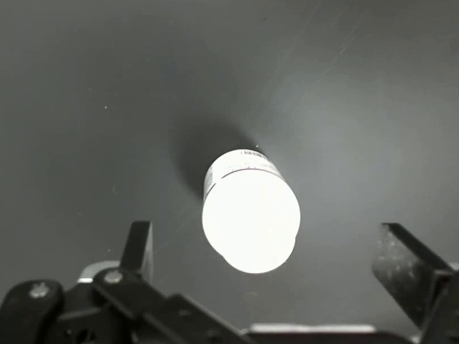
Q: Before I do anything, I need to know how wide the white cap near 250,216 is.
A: About 4.8 cm.
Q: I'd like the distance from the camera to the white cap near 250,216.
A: About 20.8 cm.
